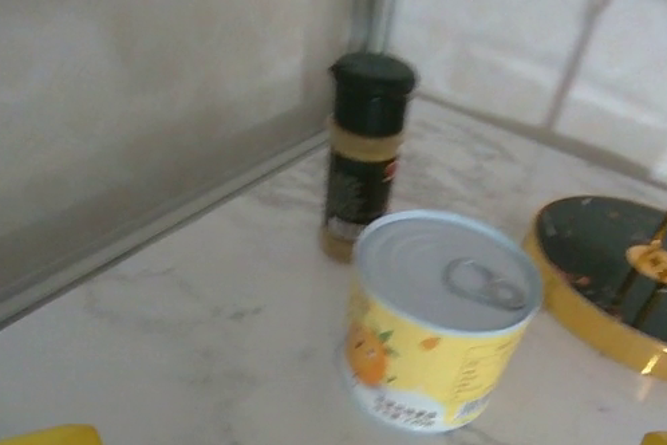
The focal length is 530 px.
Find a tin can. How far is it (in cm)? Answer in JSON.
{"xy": [435, 325], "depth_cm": 18.5}
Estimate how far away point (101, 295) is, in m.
0.252
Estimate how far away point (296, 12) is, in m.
0.411
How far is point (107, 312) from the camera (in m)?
0.244
